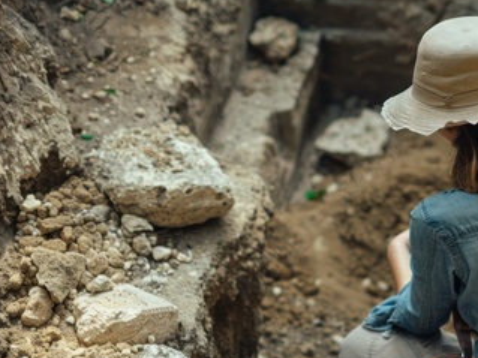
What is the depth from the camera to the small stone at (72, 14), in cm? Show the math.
Opposite edges: (59, 11), (82, 17)
Actual size parallel to the image plane ≈ 10.3 cm
Size in pixels = √((82 − 59)² + (17 − 11)²) = 24 px
Focal length ≈ 1070 px
Depth = focal length × actual size / size in pixels = 1070 × 10.3 / 24 = 459.2 cm
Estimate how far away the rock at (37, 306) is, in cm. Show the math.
Opposite edges: (42, 287), (28, 327)
Actual size parallel to the image plane ≈ 13.1 cm
Size in pixels = √((42 − 28)² + (327 − 287)²) = 42 px
Depth = focal length × actual size / size in pixels = 1070 × 13.1 / 42 = 333.7 cm
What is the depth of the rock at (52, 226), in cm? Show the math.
Opposite edges: (38, 229), (72, 219)
Actual size parallel to the image plane ≈ 12.1 cm
Size in pixels = √((72 − 38)² + (229 − 219)²) = 35 px
Depth = focal length × actual size / size in pixels = 1070 × 12.1 / 35 = 369.9 cm
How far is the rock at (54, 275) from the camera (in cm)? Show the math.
Opposite edges: (57, 251), (57, 303)
Actual size parallel to the image plane ≈ 16.7 cm
Size in pixels = 303 − 251 = 52 px
Depth = focal length × actual size / size in pixels = 1070 × 16.7 / 52 = 343.6 cm
